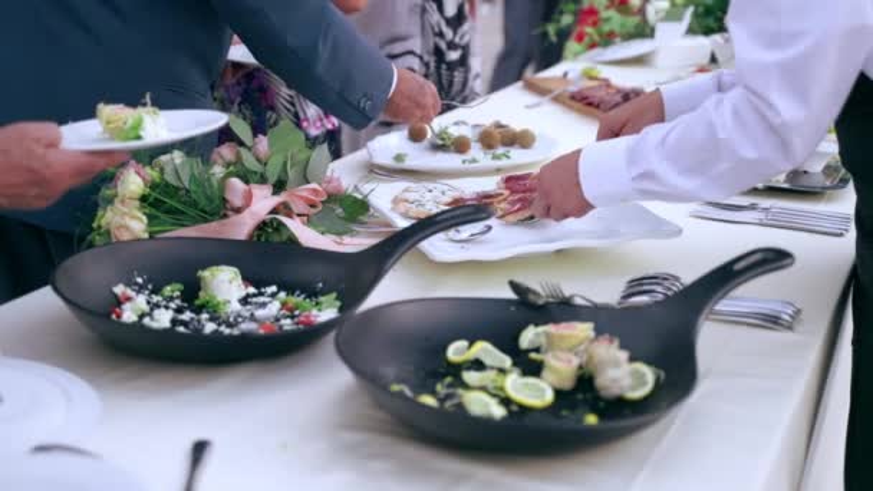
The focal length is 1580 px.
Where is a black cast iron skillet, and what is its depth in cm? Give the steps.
Pixel: (500, 322)
Edges: (358, 378), (793, 262)
Span in the image = sqrt((793 - 358)^2 + (378 - 262)^2) = 450 px
Real span ≈ 40.8 cm
Distance from the camera = focal length * real span / span in the image = 1580 * 40.8 / 450 = 143.3 cm
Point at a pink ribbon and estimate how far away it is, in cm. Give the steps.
Pixel: (260, 211)
Edges: (162, 234), (372, 241)
Span in the image = sqrt((372 - 162)^2 + (241 - 234)^2) = 210 px
Real span ≈ 22.5 cm
Distance from the camera = focal length * real span / span in the image = 1580 * 22.5 / 210 = 169.3 cm
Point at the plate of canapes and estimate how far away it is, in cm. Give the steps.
Pixel: (461, 148)
Edges: (368, 150), (557, 145)
Span in the image = sqrt((557 - 368)^2 + (150 - 145)^2) = 189 px
Real span ≈ 26.4 cm
Distance from the camera = focal length * real span / span in the image = 1580 * 26.4 / 189 = 220.7 cm
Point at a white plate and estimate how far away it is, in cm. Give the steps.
Pixel: (530, 234)
Edges: (372, 206), (679, 234)
Span in the image = sqrt((679 - 372)^2 + (234 - 206)^2) = 308 px
Real span ≈ 34.5 cm
Distance from the camera = focal length * real span / span in the image = 1580 * 34.5 / 308 = 177.0 cm
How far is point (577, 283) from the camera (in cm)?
170.0
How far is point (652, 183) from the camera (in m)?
1.647
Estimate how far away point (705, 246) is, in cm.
182.7
